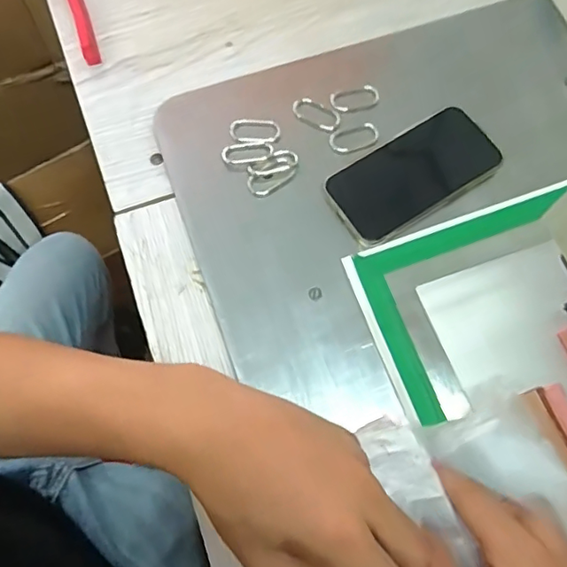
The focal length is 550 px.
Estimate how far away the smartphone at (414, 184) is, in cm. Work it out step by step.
Edges: (342, 218), (485, 133)
True span across the view ≈ 14.1 cm
Span in the image = sqrt((485 - 342)^2 + (218 - 133)^2) = 166 px
Distance = focal length * true span / span in the image = 550 * 14.1 / 166 = 46.7 cm
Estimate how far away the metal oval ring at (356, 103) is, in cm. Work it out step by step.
Edges: (330, 105), (379, 94)
True span across the view ≈ 4.5 cm
Span in the image = sqrt((379 - 330)^2 + (105 - 94)^2) = 50 px
Distance = focal length * true span / span in the image = 550 * 4.5 / 50 = 49.5 cm
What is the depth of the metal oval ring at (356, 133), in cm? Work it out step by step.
Edges: (329, 145), (379, 133)
True span across the view ≈ 4.5 cm
Span in the image = sqrt((379 - 329)^2 + (145 - 133)^2) = 51 px
Distance = focal length * true span / span in the image = 550 * 4.5 / 51 = 48.5 cm
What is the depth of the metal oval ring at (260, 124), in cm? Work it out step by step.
Edges: (229, 130), (280, 131)
True span across the view ≈ 4.5 cm
Span in the image = sqrt((280 - 229)^2 + (131 - 130)^2) = 51 px
Distance = focal length * true span / span in the image = 550 * 4.5 / 51 = 48.5 cm
